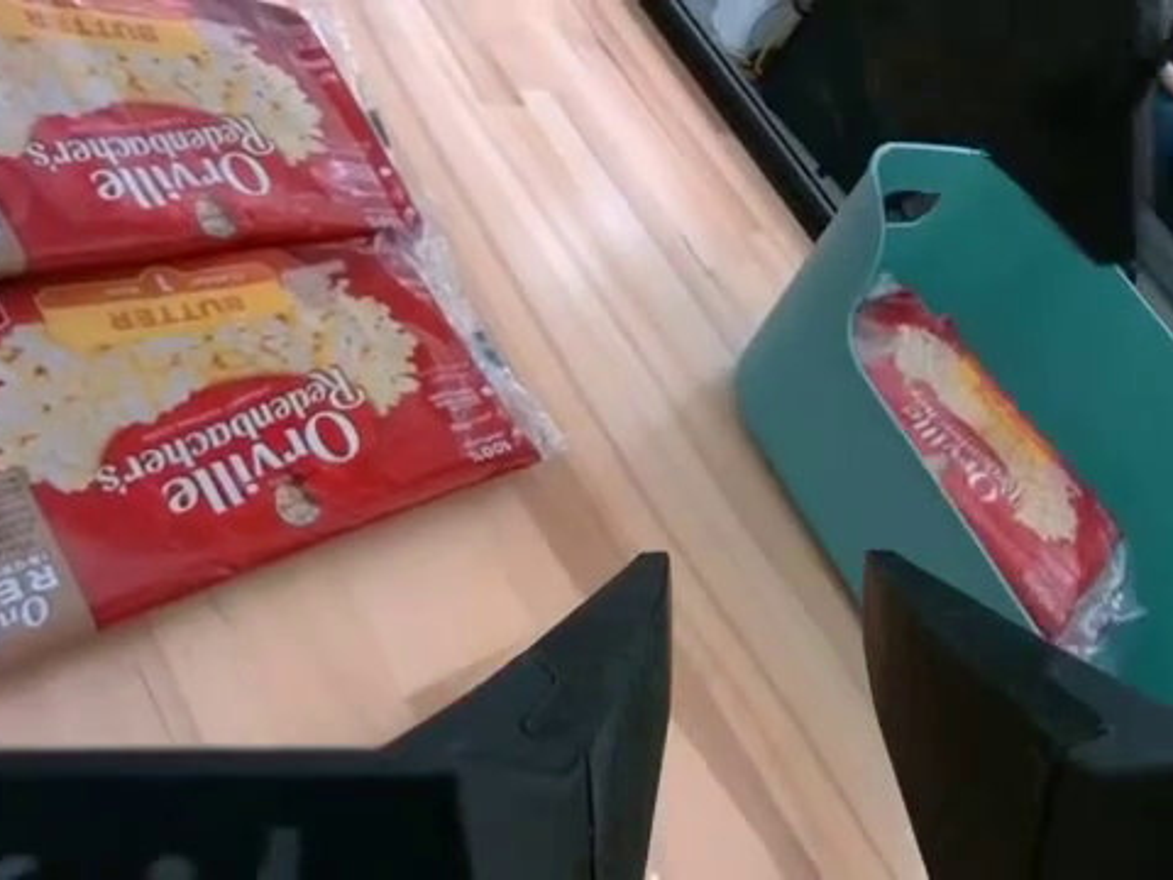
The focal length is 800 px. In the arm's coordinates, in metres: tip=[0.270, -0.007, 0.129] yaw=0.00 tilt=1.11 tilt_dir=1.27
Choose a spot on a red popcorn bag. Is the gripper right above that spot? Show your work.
Red popcorn bag: pixel (1044, 529)
Spot straight below the gripper: (465, 809)
Offset right in the image ~ 0.212 m
Offset up in the image ~ 0.127 m
Image right, in the arm's axes = (cos(yaw), sin(yaw)) = (cos(0.00), sin(0.00)) = (1.000, 0.000)
Image up, in the arm's axes = (-sin(yaw), cos(yaw)) = (0.000, 1.000)
Move = offset right * image right + offset up * image up = 0.212 * (1.000, 0.000) + 0.127 * (0.000, 1.000) = (0.212, 0.127) m
Target = tip + move = (0.270, -0.007) + (0.212, 0.127) = (0.482, 0.120) m
Distance to move = sqrt(0.212**2 + 0.127**2) = 0.247 m
Lined up (within 0.02 m)? 0.247 >= 0.02, so no
